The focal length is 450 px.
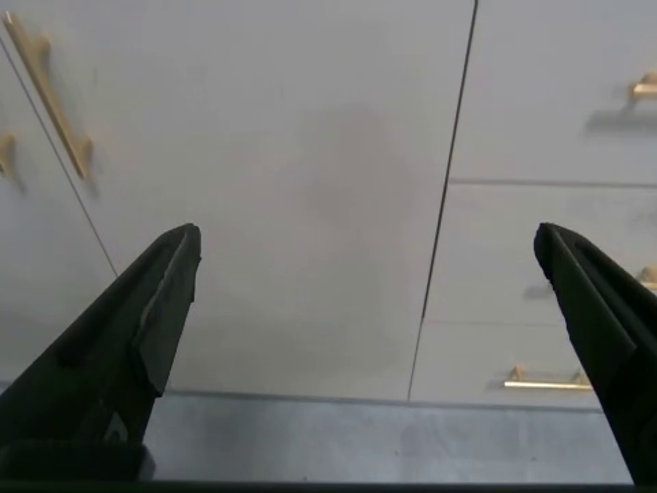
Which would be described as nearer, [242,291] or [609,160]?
[609,160]

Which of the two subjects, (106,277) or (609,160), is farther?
(106,277)

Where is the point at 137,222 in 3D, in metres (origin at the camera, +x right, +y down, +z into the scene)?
(-0.210, -0.027, 0.497)

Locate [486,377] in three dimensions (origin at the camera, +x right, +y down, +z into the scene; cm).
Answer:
(24.2, 19.9, 67.5)

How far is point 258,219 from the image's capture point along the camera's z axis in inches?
18.85

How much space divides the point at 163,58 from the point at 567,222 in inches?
16.13

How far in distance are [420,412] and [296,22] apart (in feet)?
2.272

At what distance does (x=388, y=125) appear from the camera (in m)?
0.388

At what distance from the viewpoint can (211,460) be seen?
0.768m

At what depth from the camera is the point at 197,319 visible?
62.2 cm

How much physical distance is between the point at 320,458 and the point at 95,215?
53.4cm

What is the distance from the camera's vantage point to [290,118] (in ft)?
1.280

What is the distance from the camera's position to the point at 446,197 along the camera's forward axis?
17.29 inches

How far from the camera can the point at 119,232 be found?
0.511 m

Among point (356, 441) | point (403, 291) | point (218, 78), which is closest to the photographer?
point (218, 78)

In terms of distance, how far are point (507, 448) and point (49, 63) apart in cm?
82.6

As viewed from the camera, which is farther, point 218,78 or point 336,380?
point 336,380

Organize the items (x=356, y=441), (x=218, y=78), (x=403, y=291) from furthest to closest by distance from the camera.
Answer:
(x=356, y=441) > (x=403, y=291) > (x=218, y=78)

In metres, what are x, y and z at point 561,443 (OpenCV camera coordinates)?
(0.401, 0.337, 0.752)

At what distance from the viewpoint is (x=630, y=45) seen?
13.03 inches

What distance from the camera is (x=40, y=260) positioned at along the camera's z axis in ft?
1.847

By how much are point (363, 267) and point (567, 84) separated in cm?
27.2

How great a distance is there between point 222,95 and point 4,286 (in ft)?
1.500
